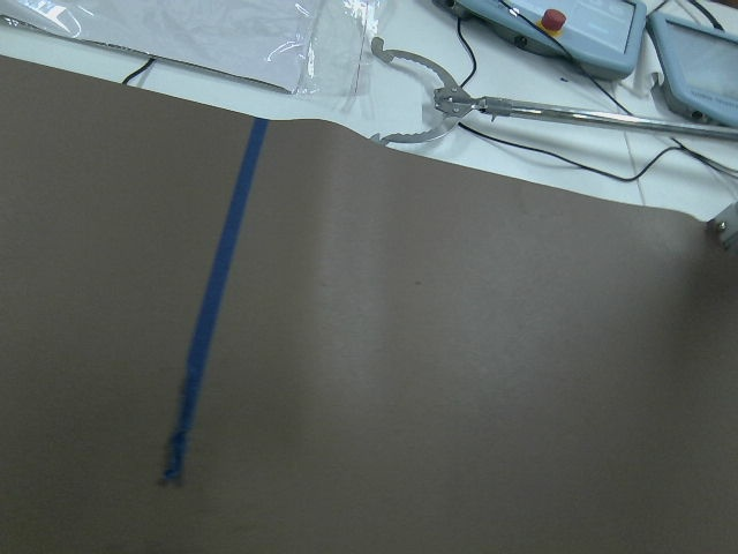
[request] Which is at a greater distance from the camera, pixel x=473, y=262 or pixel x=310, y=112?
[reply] I'd go with pixel x=310, y=112.
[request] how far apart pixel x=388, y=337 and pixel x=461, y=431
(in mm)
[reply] The distance is about 67 millimetres.
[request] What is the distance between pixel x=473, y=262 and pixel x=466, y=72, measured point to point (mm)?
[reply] roughly 382 millimetres
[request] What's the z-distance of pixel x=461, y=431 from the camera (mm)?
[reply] The depth is 297 millimetres.
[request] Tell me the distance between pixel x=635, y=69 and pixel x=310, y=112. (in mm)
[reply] Best guess: 475 millimetres.
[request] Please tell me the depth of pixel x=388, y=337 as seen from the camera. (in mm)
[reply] Its depth is about 318 millimetres.
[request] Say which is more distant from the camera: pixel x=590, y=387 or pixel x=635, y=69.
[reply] Pixel x=635, y=69 is the farther one.
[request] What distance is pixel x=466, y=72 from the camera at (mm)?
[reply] It's 654 millimetres away.
